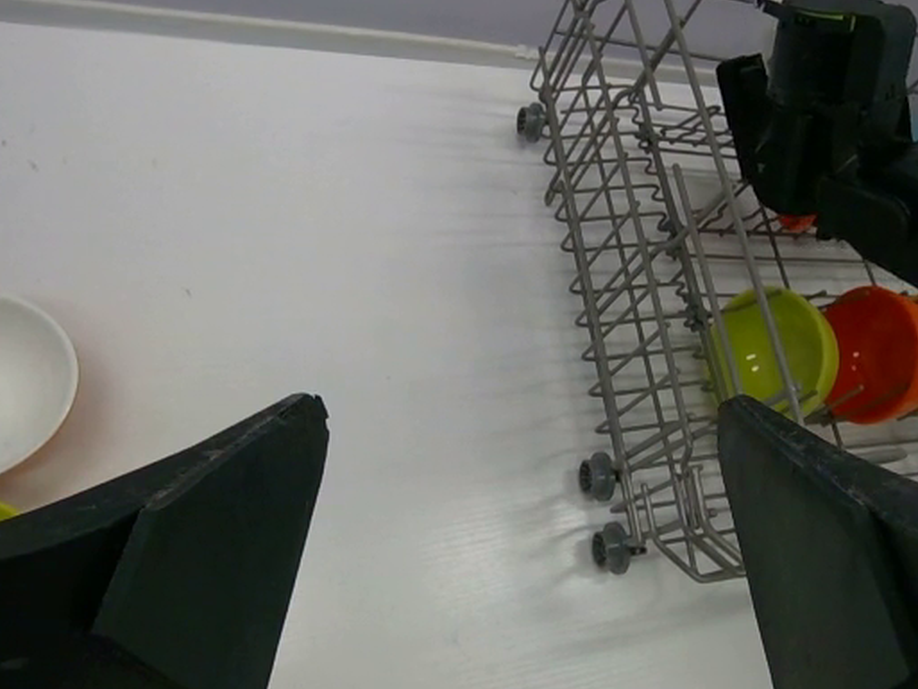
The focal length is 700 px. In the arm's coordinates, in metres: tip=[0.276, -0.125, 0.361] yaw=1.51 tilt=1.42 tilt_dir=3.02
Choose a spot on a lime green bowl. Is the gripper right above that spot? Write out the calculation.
Lime green bowl: pixel (806, 331)
Going straight down, the gripper lands at: (359, 620)
Offset right in the picture ≈ 0.290 m
Offset up in the picture ≈ 0.195 m
Picture right, in the arm's axes = (cos(yaw), sin(yaw)) = (cos(1.51), sin(1.51)) = (0.061, 0.998)
Picture up, in the arm's axes = (-sin(yaw), cos(yaw)) = (-0.998, 0.061)
Move = offset right * picture right + offset up * picture up = 0.290 * (0.061, 0.998) + 0.195 * (-0.998, 0.061) = (-0.177, 0.301) m
Target = tip + move = (0.276, -0.125) + (-0.177, 0.301) = (0.099, 0.176) m
Distance to move = sqrt((-0.177)^2 + 0.301^2) = 0.349 m
Lined up (within 0.02 m)? 0.349 >= 0.02, so no
